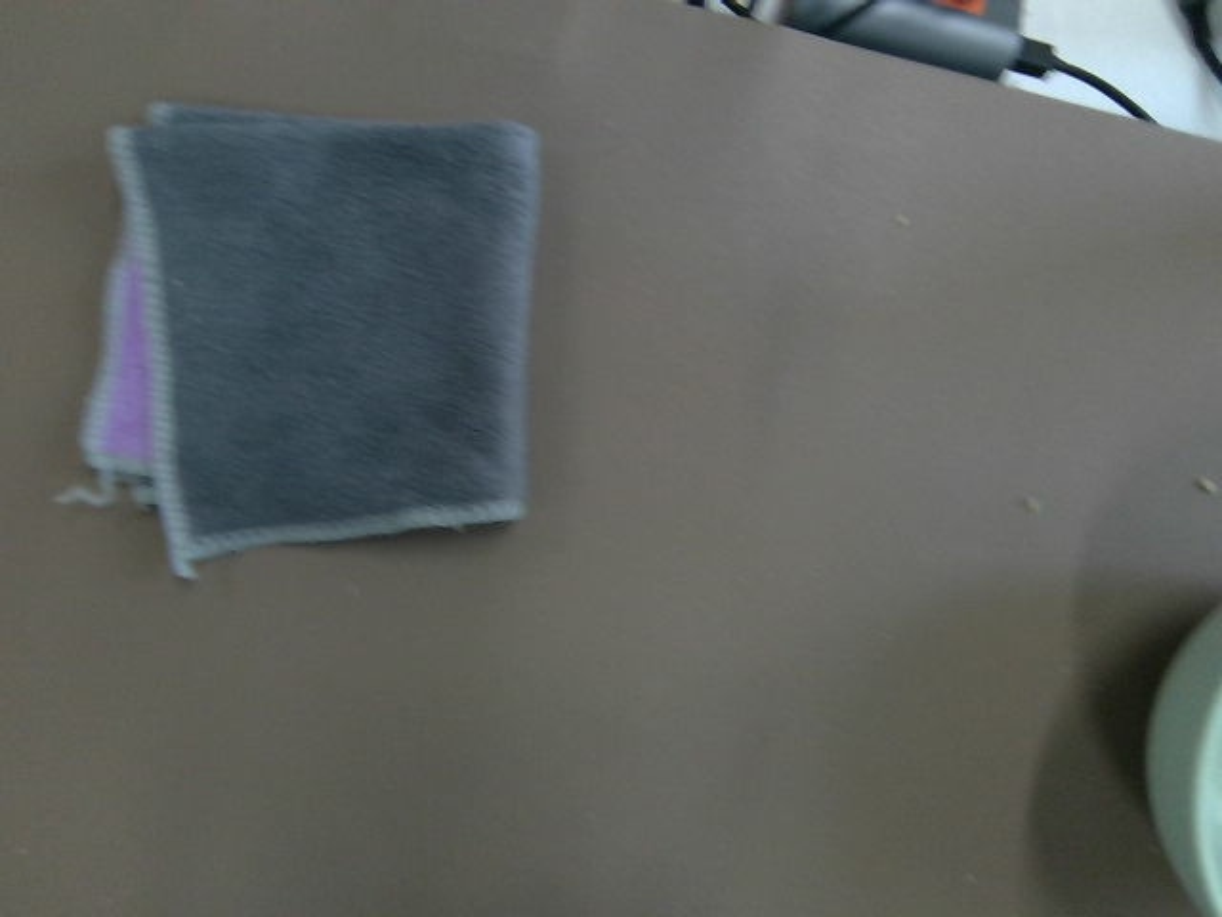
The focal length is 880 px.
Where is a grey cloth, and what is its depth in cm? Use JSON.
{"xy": [346, 325], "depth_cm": 26.8}
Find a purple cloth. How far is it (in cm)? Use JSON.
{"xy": [121, 373], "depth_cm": 26.8}
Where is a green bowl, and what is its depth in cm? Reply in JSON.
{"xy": [1194, 774], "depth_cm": 23.9}
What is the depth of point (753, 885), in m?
0.276
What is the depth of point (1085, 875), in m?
0.278
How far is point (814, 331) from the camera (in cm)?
28.1
